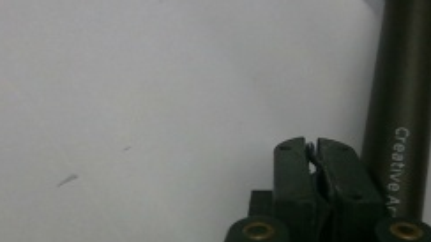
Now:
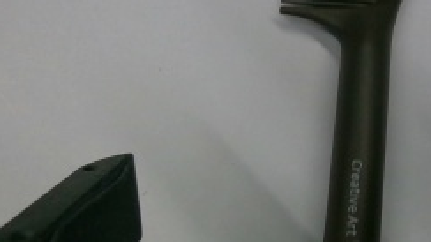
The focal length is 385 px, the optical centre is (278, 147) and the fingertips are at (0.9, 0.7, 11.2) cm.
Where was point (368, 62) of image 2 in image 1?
[419, 13]
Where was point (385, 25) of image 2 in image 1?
out of view
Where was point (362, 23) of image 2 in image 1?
out of view
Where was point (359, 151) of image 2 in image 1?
[404, 117]
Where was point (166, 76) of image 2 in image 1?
[166, 10]
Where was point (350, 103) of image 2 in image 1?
[395, 59]
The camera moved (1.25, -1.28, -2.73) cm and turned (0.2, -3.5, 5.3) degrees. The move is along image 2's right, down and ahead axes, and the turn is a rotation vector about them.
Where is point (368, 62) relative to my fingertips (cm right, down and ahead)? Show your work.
Same point in image 1: (419, 13)
Lens distortion: small
Without the rotation = (419, 13) rotated by (-0.2, 3.5, -5.3) degrees = (433, -2)
Parallax in x = 433 - 368 = 65 px
Pixels from centre = 433 - 278 = 155 px
Depth = (focal length × move right - pixels from centre × move ahead) / parallax = (385 × 1.25 - 155 × (-2.73)) / 65 = (481.25 - (-423.15)) / 65 = 904.4 / 65 = 13.9 cm
Right of the camera = (x - centre x) × depth / focal length = (368 - 278) × 13.9 / 385 = 3.2 cm
Down from the camera = (y - centre y) × depth / focal length = (62 - 147) × 13.9 / 385 = -3.1 cm
Offset = (right, down, depth) - fingertips = (3.2, -3.1, 13.9) - (0.9, 0.7, 11.2) = (2.3, -3.8, 2.7) cm
Would the fingertips close on that exact spot? no
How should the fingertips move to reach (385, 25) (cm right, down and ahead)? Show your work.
Same point in image 1: out of view, so can't triangulate
Depth by eye ≈ 14.3 cm
Right of the camera = (x - centre x) × depth / focal length = (385 - 278) × 14.3 / 385 = 4.0 cm
Down from the camera = (y - centre y) × depth / focal length = (25 - 147) × 14.3 / 385 = -4.5 cm
Offset = (right, down, depth) - fingertips = (4.0, -4.5, 14.3) - (0.9, 0.7, 11.2) = (3.1, -5.2, 3.1) cm
Would the fingertips close on that exact spot? no
